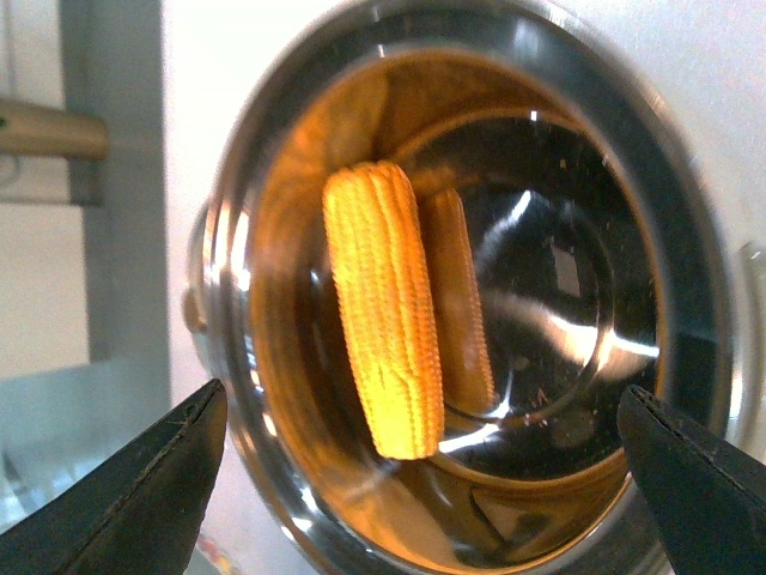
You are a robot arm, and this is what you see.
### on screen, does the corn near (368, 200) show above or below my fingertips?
above

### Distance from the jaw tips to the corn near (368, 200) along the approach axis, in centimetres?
14.7cm

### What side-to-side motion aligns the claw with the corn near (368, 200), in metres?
left: 0.016m

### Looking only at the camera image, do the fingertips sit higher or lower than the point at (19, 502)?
higher

